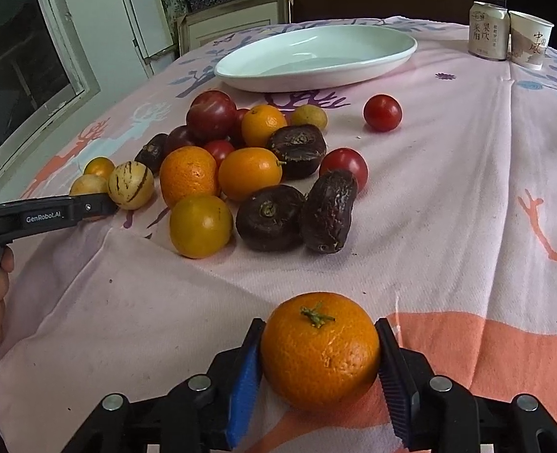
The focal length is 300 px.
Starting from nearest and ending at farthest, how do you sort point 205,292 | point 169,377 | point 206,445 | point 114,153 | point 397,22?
point 206,445 < point 169,377 < point 205,292 < point 114,153 < point 397,22

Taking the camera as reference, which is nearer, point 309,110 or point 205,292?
point 205,292

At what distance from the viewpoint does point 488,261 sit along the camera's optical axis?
0.125 meters

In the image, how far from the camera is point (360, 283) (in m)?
0.138

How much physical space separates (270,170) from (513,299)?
0.501 feet

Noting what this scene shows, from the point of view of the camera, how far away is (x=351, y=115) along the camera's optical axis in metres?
0.248

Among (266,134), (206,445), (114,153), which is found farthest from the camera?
(114,153)

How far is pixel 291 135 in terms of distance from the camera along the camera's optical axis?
20.7cm

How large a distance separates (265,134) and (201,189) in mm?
70

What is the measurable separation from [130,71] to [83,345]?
4.953ft

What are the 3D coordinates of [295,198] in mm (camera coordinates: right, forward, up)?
(9, 165, 15)

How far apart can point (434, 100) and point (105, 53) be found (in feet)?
4.831

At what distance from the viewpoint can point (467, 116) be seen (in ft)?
0.708

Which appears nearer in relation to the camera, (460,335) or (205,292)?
(460,335)

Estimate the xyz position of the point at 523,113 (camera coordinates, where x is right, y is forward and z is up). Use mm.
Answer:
(228, 204, 116)

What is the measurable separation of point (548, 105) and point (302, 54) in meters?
0.335

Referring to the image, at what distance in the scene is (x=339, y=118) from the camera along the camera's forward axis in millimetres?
249

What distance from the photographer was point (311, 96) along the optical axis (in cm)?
29.2

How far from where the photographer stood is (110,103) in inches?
47.32

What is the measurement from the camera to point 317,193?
0.448ft

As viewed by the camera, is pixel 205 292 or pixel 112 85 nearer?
pixel 205 292

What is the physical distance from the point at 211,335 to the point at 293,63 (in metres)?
0.365

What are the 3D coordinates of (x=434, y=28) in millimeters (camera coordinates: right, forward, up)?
(282, 437, 397)
